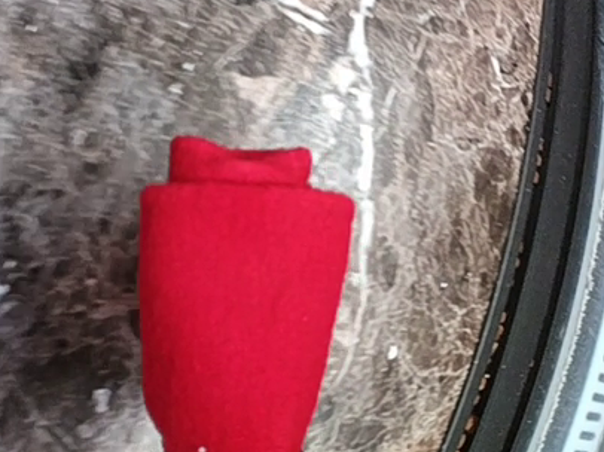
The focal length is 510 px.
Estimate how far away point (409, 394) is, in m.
0.178
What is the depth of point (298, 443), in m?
0.074
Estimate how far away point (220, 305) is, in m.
0.073
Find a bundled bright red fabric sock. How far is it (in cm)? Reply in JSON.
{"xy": [246, 247], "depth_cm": 7.4}
